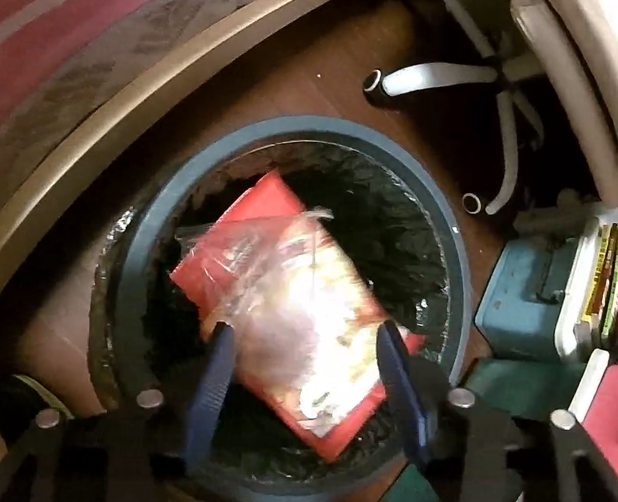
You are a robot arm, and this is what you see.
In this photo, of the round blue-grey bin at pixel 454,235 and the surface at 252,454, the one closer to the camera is the surface at 252,454.
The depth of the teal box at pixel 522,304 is 66.7 centimeters.
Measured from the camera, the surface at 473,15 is 67.6 centimeters away.
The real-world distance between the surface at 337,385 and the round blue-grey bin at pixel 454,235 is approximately 15.4 centimeters.
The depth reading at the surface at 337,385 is 25.7 centimeters.
